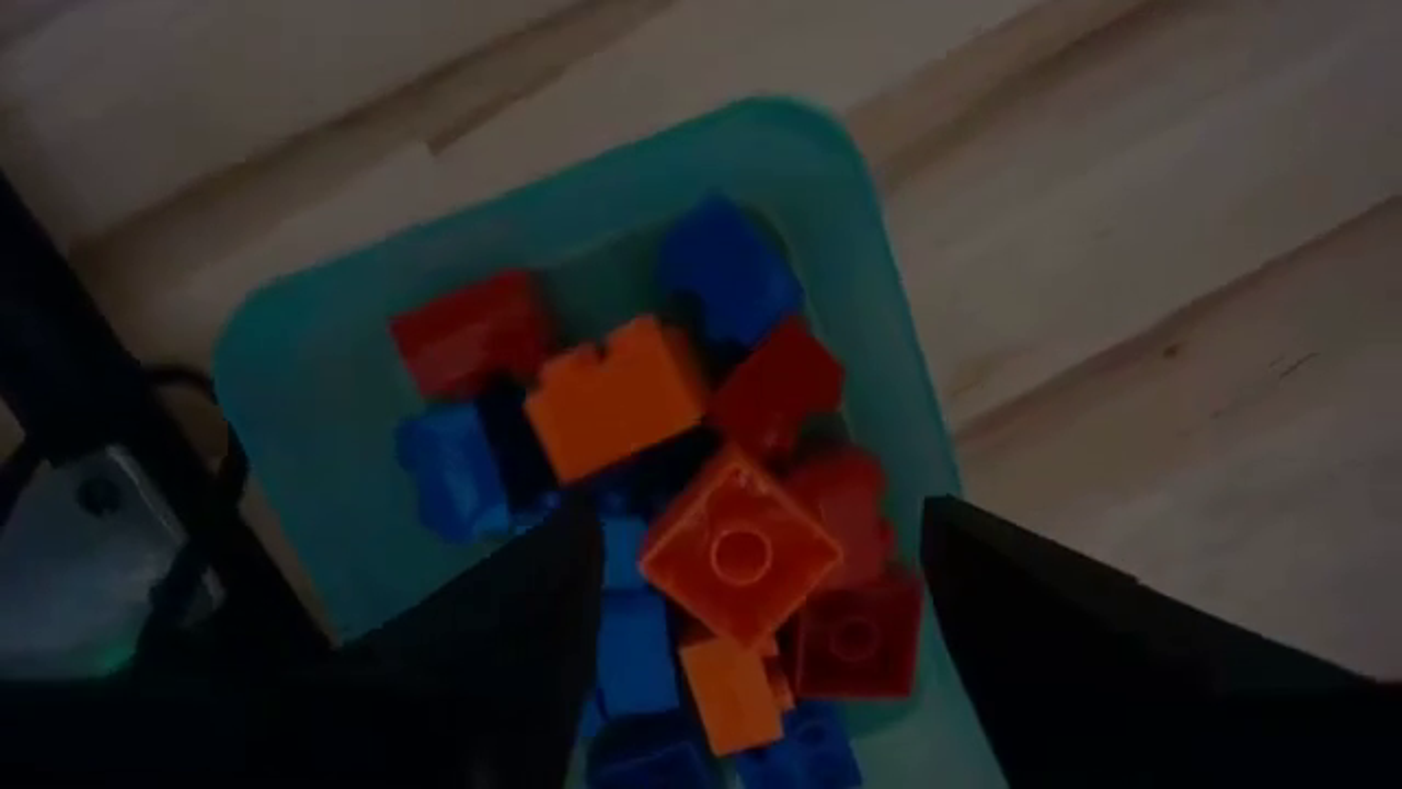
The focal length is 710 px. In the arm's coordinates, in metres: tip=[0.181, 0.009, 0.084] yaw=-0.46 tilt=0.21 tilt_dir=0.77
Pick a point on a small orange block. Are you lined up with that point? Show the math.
Small orange block: pixel (616, 402)
Where the gripper would land: (742, 465)
Error right in the image ≈ -0.026 m
Error up in the image ≈ 0.014 m
Image right, in the arm's axes = (cos(yaw), sin(yaw)) = (cos(-0.46), sin(-0.46)) = (0.896, -0.444)
Image up, in the arm's axes = (-sin(yaw), cos(yaw)) = (0.444, 0.896)
Move = error right × image right + error up × image up = -0.026 × (0.896, -0.444) + 0.014 × (0.444, 0.896) = (-0.017, 0.024) m
Goal = tip + move = (0.181, 0.009) + (-0.017, 0.024) = (0.164, 0.033) m
Length of the move = √((-0.017)² + 0.024²) = 0.029 m
Lined up (within 0.02 m)? 0.029 ≥ 0.02, so no
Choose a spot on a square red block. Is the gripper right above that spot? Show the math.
Square red block: pixel (859, 623)
Where the gripper would land: (742, 465)
Error right in the image ≈ 0.034 m
Error up in the image ≈ -0.050 m
Image right, in the arm's axes = (cos(yaw), sin(yaw)) = (cos(-0.46), sin(-0.46)) = (0.896, -0.444)
Image up, in the arm's axes = (-sin(yaw), cos(yaw)) = (0.444, 0.896)
Move = error right × image right + error up × image up = 0.034 × (0.896, -0.444) + (-0.050) × (0.444, 0.896) = (0.008, -0.060) m
Goal = tip + move = (0.181, 0.009) + (0.008, -0.060) = (0.189, -0.051) m
Length of the move = √(0.008² + (-0.060)²) = 0.061 m
Lined up (within 0.02 m)? 0.061 ≥ 0.02, so no
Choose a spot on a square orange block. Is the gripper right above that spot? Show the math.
Square orange block: pixel (741, 551)
Where the gripper would land: (742, 465)
Error right in the image ≈ 0.000 m
Error up in the image ≈ -0.018 m
Image right, in the arm's axes = (cos(yaw), sin(yaw)) = (cos(-0.46), sin(-0.46)) = (0.896, -0.444)
Image up, in the arm's axes = (-sin(yaw), cos(yaw)) = (0.444, 0.896)
Move = error right × image right + error up × image up = 0.000 × (0.896, -0.444) + (-0.018) × (0.444, 0.896) = (-0.008, -0.016) m
Goal = tip + move = (0.181, 0.009) + (-0.008, -0.016) = (0.173, -0.007) m
Length of the move = √((-0.008)² + (-0.016)²) = 0.018 m
Lined up (within 0.02 m)? 0.018 < 0.02, so yes
